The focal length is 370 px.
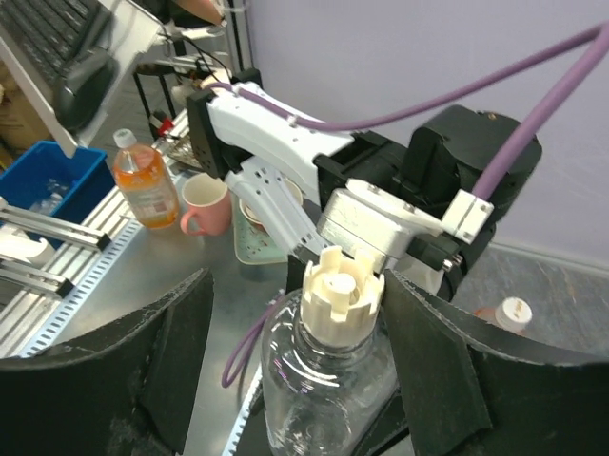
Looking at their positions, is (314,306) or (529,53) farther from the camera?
(529,53)

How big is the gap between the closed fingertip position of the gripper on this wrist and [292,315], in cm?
2.1

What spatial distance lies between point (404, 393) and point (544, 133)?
23.64 inches

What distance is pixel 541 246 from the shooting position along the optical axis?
721mm

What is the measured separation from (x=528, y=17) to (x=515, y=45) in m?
0.035

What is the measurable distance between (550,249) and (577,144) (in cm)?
23.5

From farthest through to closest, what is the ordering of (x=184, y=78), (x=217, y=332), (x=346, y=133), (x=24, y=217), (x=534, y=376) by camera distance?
(x=184, y=78) → (x=24, y=217) → (x=217, y=332) → (x=346, y=133) → (x=534, y=376)

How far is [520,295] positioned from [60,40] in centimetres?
79.9

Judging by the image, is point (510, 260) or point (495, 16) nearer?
point (495, 16)

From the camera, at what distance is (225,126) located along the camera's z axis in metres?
0.406

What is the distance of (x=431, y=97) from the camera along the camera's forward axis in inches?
23.09

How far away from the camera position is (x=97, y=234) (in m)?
0.713

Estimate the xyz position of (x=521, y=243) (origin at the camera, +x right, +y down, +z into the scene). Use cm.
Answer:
(43.2, 2.9, 72.8)

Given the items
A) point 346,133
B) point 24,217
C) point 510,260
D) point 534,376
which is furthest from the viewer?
point 24,217

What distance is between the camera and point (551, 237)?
71.5 cm

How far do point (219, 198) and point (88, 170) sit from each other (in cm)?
98.1

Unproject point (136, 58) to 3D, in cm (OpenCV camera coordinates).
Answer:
(-19.3, -19.8, 42.7)

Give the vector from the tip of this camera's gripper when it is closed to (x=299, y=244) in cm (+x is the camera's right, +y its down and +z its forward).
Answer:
(-0.3, 0.0, 33.6)

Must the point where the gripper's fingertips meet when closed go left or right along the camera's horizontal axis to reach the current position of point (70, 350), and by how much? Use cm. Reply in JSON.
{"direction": "left", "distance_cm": 4.5}

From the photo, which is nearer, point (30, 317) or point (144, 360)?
point (144, 360)

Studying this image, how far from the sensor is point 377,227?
159 mm

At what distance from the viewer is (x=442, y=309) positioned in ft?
0.336

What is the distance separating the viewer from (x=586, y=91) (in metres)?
0.508

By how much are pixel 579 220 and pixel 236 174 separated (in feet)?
2.030

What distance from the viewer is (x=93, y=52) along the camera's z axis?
1.453ft

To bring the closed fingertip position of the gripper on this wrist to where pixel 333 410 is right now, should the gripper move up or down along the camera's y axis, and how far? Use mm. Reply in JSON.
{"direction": "down", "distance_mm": 55}

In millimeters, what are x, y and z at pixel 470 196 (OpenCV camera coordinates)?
(69, -13, 152)
